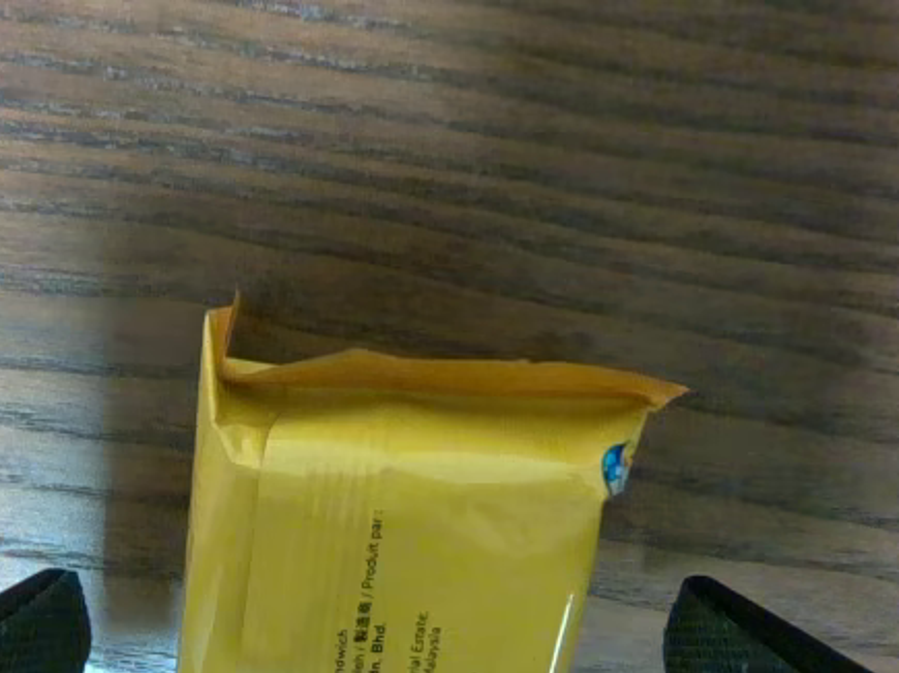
Operator: Tell me the distance from the viewpoint to the yellow Apollo packet.
Robot: Its depth is about 0.079 m.
Operator: How do I reposition the tool tip sideways and up or down so it's aimed at the yellow Apollo packet?
Robot: Roughly 0.005 m to the right and 0.026 m up.
